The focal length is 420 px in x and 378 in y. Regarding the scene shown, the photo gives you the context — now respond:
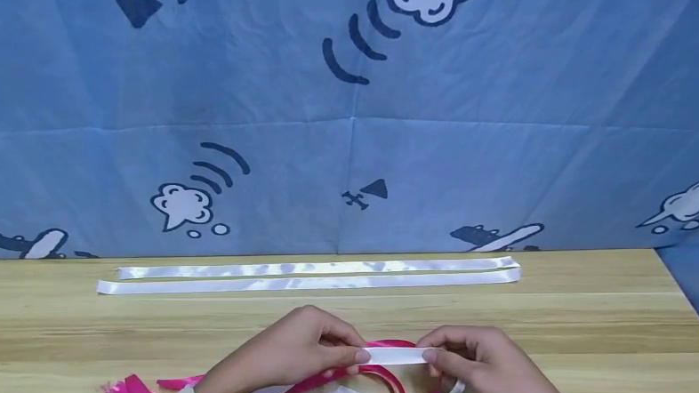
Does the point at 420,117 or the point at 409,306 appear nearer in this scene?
the point at 420,117

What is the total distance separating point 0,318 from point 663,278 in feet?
2.902

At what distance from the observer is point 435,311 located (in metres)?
0.549

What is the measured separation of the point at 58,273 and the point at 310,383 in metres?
0.389

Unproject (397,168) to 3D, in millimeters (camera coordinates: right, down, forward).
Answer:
(53, -34, 498)

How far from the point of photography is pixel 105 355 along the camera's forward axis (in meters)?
0.462

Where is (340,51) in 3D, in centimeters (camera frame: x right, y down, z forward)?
(-0.9, -13.9, 39.1)

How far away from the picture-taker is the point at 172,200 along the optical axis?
1.640 ft

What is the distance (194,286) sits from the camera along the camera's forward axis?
0.534 m

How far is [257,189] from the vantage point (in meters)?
0.501

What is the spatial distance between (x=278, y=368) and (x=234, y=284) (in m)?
0.221

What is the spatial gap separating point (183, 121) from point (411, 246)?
0.347 metres

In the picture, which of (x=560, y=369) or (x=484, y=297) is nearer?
(x=560, y=369)

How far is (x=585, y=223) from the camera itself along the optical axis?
601mm

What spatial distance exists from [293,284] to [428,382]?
213 millimetres

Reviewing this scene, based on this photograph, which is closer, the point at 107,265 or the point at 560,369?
the point at 560,369

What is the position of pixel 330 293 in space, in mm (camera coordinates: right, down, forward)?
(-25, 142, 548)

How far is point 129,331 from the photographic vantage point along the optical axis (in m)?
0.488

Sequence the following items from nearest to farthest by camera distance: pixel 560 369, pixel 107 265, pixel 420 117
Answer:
pixel 420 117
pixel 560 369
pixel 107 265

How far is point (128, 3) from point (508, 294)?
54.8 centimetres

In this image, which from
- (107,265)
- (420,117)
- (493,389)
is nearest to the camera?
(493,389)

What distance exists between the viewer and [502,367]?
0.364 meters

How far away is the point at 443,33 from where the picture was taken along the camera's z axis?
0.390 metres
